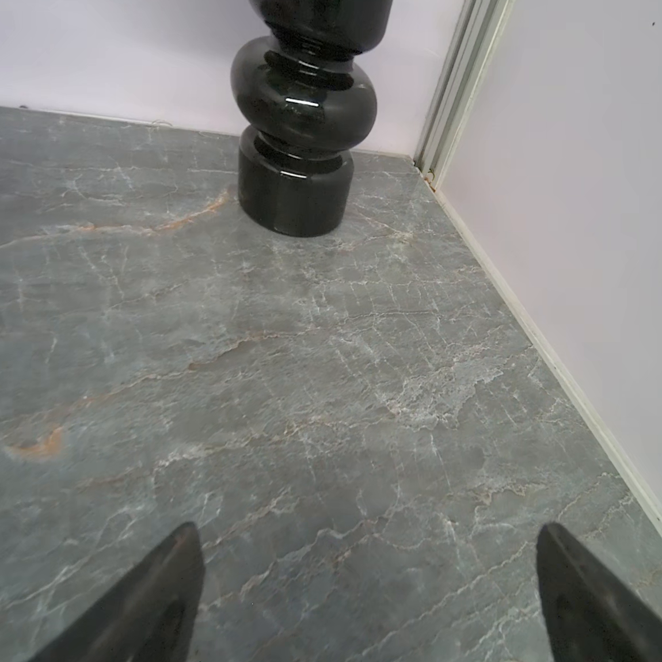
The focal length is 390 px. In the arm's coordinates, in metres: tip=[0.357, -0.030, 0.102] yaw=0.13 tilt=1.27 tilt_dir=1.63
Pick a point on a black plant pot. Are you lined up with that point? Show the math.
Black plant pot: at (303, 91)
Going straight down, the gripper lands at: (318, 629)
Error right in the image ≈ -0.049 m
Error up in the image ≈ 0.242 m
Image right, in the arm's axes = (cos(yaw), sin(yaw)) = (cos(0.13), sin(0.13)) = (0.992, 0.130)
Image up, in the arm's axes = (-sin(yaw), cos(yaw)) = (-0.130, 0.992)
Move = error right × image right + error up × image up = -0.049 × (0.992, 0.130) + 0.242 × (-0.130, 0.992) = (-0.080, 0.234) m
Goal = tip + move = (0.357, -0.030) + (-0.080, 0.234) = (0.277, 0.204) m
Length of the move = √((-0.080)² + 0.234²) = 0.247 m
Lined up (within 0.02 m)? 0.247 ≥ 0.02, so no
